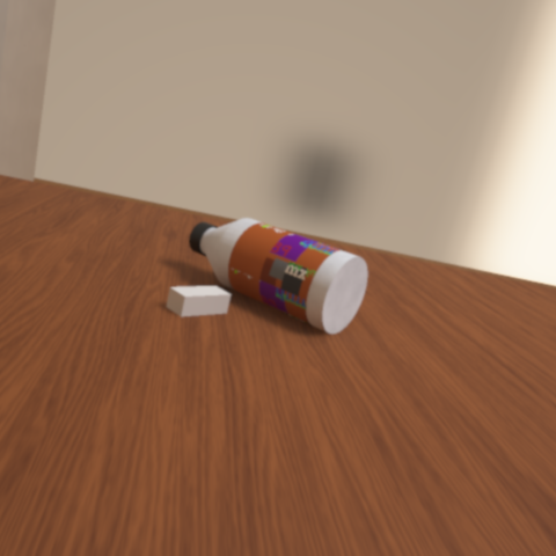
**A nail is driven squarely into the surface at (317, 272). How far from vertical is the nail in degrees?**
60

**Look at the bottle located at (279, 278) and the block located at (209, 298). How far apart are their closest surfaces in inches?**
1.1

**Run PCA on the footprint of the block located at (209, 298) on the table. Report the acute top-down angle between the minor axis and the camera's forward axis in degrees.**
44

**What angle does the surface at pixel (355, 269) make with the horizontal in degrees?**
90

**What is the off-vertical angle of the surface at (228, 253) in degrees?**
9

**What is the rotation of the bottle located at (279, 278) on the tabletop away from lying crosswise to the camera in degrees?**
36

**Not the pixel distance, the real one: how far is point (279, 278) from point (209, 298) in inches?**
2.3

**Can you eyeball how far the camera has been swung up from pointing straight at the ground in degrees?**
76

